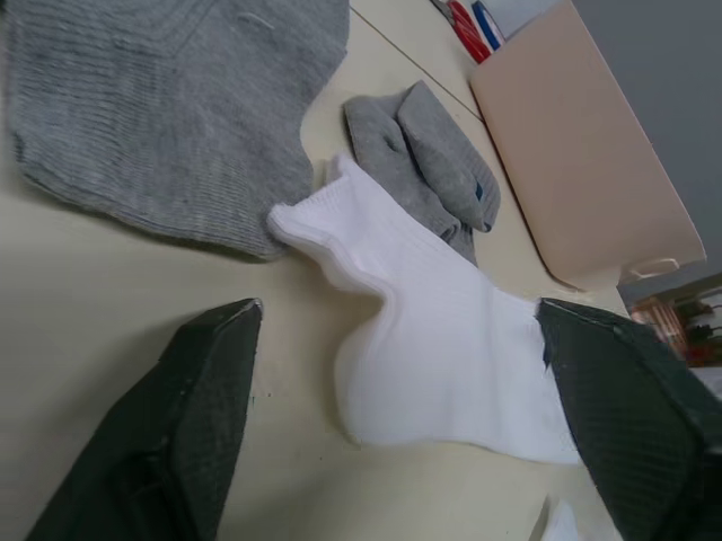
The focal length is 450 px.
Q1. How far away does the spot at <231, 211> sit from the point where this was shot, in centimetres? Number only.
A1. 10.7

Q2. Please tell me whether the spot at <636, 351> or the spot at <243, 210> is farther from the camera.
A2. spot at <243, 210>

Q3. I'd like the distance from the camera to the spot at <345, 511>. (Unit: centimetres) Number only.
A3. 11.1

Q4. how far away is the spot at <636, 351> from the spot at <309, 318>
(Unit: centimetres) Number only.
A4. 8.3

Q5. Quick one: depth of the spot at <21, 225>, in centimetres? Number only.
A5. 8.2

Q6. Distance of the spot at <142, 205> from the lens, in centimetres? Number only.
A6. 9.3

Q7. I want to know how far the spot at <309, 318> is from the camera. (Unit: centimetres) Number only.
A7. 12.8

